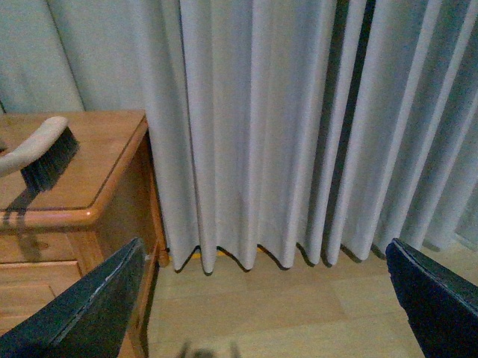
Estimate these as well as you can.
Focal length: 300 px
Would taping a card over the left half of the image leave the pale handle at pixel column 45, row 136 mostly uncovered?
no
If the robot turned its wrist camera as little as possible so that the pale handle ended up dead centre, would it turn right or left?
left
